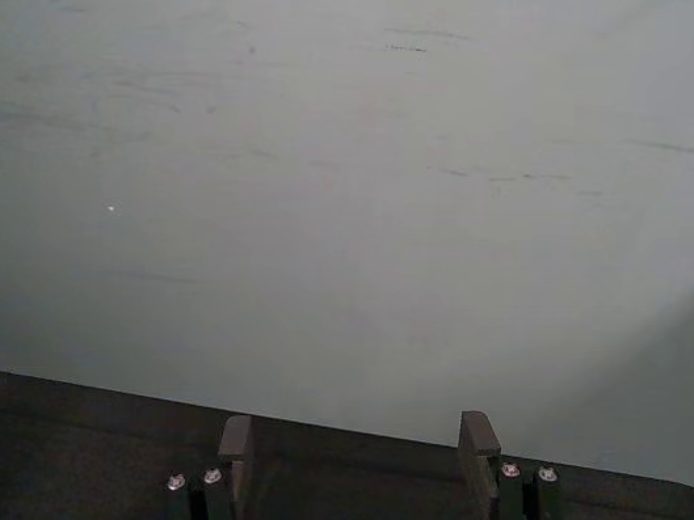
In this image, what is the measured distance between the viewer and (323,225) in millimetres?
628

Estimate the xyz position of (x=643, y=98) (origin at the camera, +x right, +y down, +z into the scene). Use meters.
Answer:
(0.313, -0.171, 0.552)

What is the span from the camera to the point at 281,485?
1.158 ft

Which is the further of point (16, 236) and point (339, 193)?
point (16, 236)

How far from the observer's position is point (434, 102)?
1.852 ft

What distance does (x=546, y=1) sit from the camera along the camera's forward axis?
52.1 centimetres

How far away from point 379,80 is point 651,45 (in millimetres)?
278

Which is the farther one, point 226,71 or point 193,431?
point 226,71

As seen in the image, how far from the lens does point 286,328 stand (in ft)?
2.254

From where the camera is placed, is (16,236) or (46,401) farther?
(16,236)

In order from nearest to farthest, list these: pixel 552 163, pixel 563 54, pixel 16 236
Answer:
pixel 563 54, pixel 552 163, pixel 16 236

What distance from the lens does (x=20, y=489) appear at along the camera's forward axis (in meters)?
0.293

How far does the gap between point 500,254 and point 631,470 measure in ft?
1.264

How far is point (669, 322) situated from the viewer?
651mm

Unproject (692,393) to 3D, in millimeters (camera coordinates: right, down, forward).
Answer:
(443, 172, 689)

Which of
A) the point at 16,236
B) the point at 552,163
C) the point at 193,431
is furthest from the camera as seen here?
the point at 16,236

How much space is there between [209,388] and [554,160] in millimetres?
542

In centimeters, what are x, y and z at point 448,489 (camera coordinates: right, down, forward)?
(7.2, 16.4, 37.7)

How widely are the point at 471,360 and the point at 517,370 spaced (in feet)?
0.199

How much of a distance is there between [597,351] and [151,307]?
584mm

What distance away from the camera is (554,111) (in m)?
0.561

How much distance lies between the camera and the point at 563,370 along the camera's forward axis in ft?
2.247

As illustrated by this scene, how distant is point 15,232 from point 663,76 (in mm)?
796
